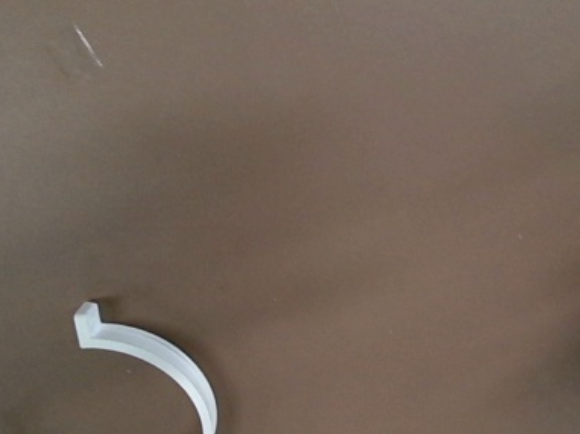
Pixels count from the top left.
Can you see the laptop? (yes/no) No
